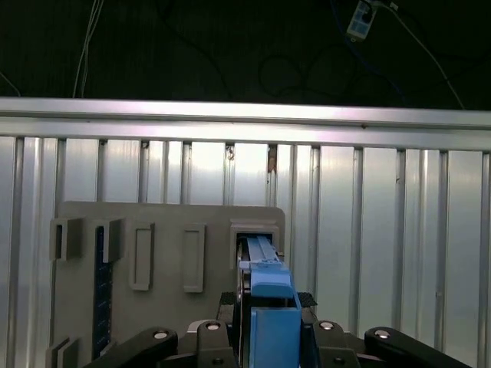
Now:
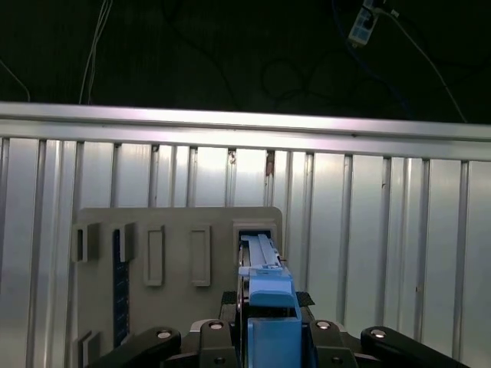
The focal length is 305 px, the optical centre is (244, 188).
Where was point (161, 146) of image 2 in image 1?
[151, 142]
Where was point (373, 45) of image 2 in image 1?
[372, 39]
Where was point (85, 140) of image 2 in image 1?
[67, 137]
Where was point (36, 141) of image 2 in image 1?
[13, 139]
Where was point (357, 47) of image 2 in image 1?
[356, 42]
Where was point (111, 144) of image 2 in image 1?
[96, 141]
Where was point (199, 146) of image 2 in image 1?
[193, 141]
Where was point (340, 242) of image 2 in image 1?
[351, 244]
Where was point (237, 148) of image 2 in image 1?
[235, 142]
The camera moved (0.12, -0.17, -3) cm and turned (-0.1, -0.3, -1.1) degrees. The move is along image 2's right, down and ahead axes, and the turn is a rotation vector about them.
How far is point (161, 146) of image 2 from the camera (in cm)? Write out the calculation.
Same point in image 1: (151, 142)
Lens distortion: small
Without the rotation = (151, 142) rotated by (0.1, 0.3, 1.1) degrees = (154, 140)
Parallax in x = 154 - 161 = -7 px, too small to triangulate
Depth ≈ 31.6 cm
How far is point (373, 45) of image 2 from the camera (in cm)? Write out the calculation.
Same point in image 1: (372, 39)
Lens distortion: small
Without the rotation = (372, 39) rotated by (0.1, 0.3, 1.1) degrees = (377, 41)
Parallax in x = 377 - 373 = 4 px, too small to triangulate
Depth ≈ 113.7 cm
